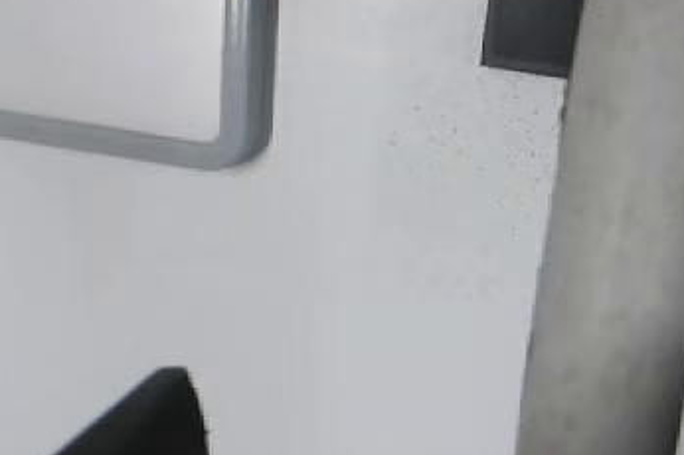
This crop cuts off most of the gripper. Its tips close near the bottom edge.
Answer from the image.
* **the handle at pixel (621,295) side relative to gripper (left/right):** Right
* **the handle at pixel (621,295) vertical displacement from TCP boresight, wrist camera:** 0.9 inches up
